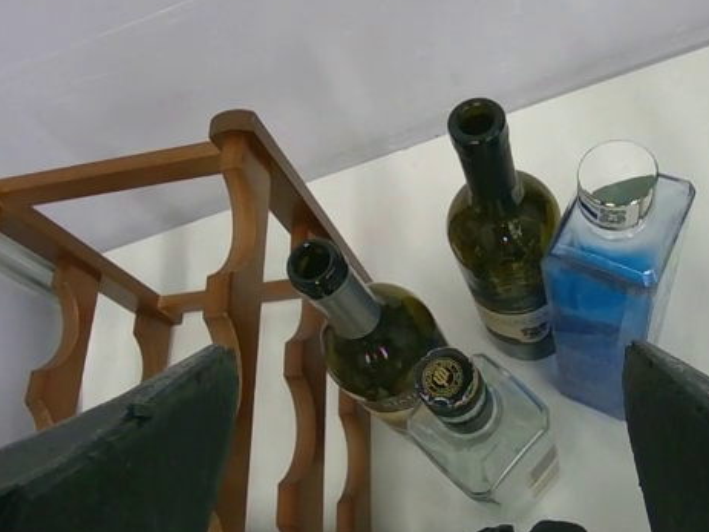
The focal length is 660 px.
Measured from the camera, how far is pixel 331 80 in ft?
2.052

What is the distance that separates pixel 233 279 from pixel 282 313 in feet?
0.939

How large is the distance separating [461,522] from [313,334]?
19.8 centimetres

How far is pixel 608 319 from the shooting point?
13.55 inches

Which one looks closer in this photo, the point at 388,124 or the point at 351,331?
the point at 351,331

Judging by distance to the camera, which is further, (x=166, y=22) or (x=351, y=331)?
(x=166, y=22)

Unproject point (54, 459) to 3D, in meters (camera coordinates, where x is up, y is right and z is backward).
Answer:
(-0.024, -0.037, -0.088)

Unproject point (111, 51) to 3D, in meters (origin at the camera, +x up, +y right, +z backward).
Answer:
(0.173, -0.194, -0.561)

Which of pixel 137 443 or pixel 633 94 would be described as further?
pixel 633 94

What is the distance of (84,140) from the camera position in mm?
638

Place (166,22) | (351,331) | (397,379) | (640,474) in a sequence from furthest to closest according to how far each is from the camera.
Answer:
(166,22)
(397,379)
(351,331)
(640,474)

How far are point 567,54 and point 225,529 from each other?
1.769ft

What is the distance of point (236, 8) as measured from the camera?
1.788 ft

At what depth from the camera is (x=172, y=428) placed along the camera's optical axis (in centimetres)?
11.5

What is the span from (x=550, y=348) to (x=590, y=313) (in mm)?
196

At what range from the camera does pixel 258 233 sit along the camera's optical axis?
403 mm

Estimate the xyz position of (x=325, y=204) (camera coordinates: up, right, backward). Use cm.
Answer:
(6.4, -2.8, -70.0)

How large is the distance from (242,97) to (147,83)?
81 millimetres

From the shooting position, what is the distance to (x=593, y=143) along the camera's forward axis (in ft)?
2.065

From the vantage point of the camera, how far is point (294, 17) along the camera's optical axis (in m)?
0.561

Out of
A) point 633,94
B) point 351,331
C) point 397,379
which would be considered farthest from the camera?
point 633,94

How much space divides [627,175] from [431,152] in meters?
0.429

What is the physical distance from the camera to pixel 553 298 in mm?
356
